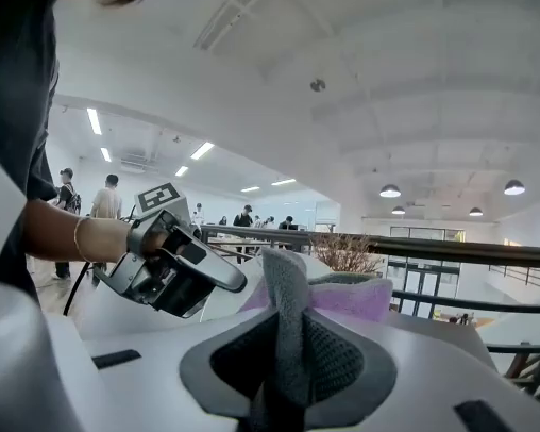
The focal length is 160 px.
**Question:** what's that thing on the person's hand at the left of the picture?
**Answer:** it's a handheld gripper-like device with a black and white square marker on top.

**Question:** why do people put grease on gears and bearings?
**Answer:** grease cuts down friction and wear so the parts move smoothly and last longer.

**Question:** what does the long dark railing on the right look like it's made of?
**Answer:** it looks like it's made of dark painted metal.

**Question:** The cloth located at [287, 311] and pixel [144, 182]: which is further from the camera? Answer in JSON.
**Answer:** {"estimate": "pixel [144, 182]"}

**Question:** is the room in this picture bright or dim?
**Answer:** it's bright, with white walls and several ceiling lights on.

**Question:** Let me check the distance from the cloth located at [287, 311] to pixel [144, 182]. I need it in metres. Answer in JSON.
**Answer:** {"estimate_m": 8.37}

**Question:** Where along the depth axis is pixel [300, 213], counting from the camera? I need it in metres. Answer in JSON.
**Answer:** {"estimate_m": 6.25}

